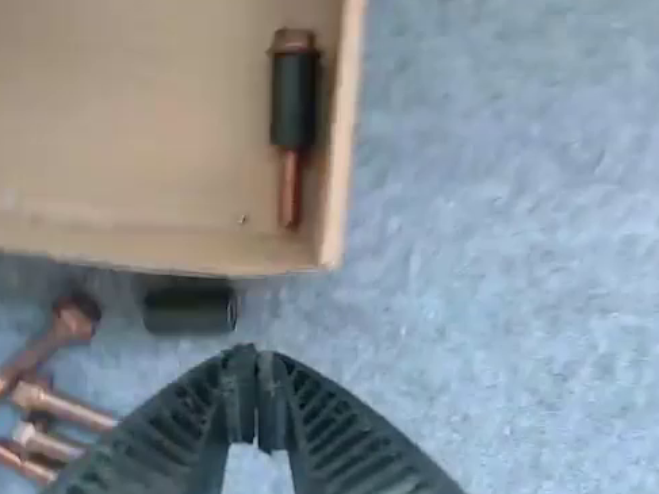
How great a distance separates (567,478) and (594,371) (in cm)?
4.8

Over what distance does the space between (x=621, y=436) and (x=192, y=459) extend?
22.0 cm

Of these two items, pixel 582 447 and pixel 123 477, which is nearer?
pixel 123 477

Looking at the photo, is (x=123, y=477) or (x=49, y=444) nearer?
(x=123, y=477)

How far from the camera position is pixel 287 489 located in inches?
10.22

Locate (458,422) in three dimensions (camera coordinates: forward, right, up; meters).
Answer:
(0.254, 0.054, -0.074)

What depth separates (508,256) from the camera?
0.247m

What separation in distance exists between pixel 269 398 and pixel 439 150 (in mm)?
155

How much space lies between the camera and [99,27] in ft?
0.786

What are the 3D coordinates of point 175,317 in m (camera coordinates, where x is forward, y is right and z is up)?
(0.237, -0.060, -0.027)

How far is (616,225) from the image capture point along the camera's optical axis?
0.244 metres

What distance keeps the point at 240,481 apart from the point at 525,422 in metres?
0.123

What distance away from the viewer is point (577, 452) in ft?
0.836

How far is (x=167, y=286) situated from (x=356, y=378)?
8.6 cm

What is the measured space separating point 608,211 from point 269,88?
5.64 inches

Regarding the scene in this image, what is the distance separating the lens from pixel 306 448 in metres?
0.099

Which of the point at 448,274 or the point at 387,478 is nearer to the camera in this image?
the point at 387,478

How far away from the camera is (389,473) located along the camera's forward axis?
0.091 meters

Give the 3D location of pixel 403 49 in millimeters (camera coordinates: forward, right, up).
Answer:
(240, 29, 78)

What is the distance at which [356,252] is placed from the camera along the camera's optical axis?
0.248 m

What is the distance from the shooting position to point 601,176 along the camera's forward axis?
242 millimetres
